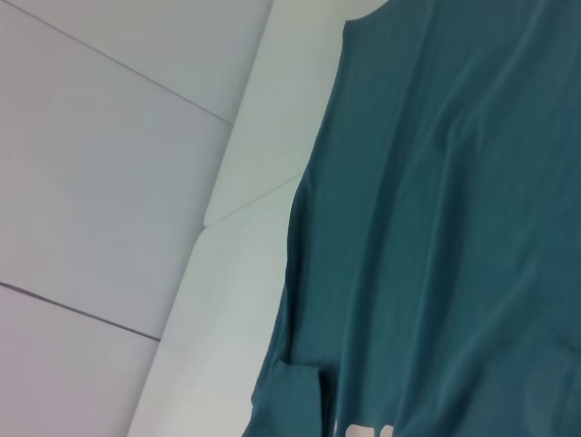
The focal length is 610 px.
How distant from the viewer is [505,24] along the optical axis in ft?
1.58

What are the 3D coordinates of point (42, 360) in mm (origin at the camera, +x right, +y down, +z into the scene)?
(-340, 194, 852)

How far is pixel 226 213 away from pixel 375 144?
37.1 cm

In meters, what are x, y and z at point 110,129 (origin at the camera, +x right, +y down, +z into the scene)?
(-0.285, -0.140, 0.976)

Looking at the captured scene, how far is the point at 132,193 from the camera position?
0.97 meters

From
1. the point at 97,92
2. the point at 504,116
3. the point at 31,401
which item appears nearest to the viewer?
the point at 504,116

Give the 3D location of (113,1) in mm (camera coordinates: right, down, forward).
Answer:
(-294, -360, 1026)

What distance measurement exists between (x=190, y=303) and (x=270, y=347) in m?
0.32

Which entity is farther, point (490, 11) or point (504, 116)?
point (490, 11)

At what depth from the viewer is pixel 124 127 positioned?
988 mm

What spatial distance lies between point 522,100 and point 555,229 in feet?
0.37

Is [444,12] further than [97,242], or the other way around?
[97,242]

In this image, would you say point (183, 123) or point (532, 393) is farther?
point (183, 123)

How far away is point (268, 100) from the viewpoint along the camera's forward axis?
0.95 meters

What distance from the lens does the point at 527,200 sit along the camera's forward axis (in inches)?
15.05

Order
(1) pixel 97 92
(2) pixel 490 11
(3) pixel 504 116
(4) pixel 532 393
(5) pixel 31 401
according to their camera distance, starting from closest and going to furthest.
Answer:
(4) pixel 532 393 < (3) pixel 504 116 < (2) pixel 490 11 < (5) pixel 31 401 < (1) pixel 97 92

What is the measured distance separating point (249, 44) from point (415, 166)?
0.71 meters

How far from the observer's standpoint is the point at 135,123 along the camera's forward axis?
998 millimetres

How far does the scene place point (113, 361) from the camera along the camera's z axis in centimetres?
89.3

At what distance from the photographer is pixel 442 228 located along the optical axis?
42.8 cm

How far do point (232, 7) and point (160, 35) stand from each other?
159 millimetres

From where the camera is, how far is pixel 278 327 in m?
0.58

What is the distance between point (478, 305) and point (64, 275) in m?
0.68
